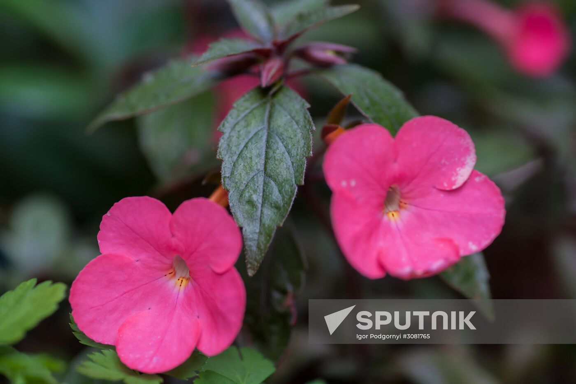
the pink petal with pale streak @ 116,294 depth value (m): 0.164
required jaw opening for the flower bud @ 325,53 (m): 0.006
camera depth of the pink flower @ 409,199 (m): 0.173
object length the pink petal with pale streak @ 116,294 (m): 0.024
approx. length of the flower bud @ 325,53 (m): 0.016
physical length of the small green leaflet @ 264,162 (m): 0.042
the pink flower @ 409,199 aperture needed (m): 0.041
